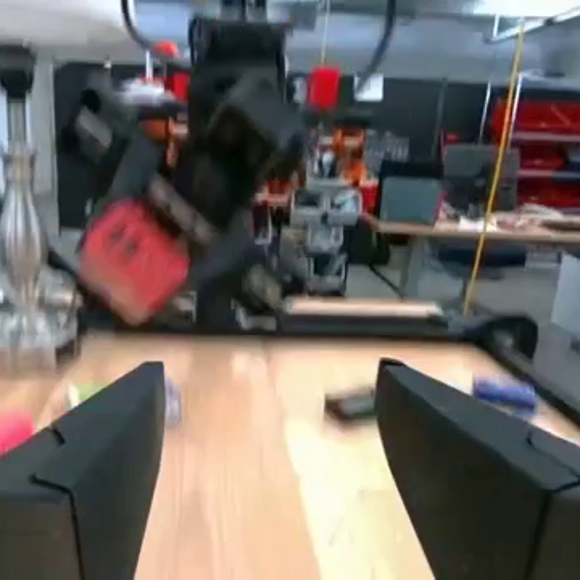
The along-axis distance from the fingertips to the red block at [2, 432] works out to 24 cm.
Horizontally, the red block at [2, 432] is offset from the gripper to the left.
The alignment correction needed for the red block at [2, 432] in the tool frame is 18 cm left and 19 cm down.
